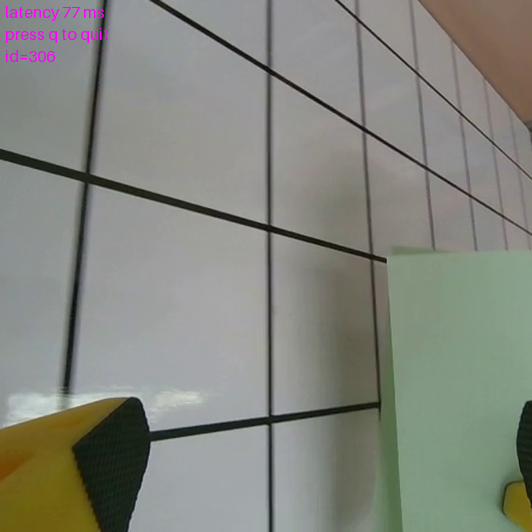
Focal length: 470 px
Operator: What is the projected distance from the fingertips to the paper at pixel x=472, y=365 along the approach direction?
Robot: Approx. 113 mm
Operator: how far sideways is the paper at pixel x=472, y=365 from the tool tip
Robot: Right 69 mm
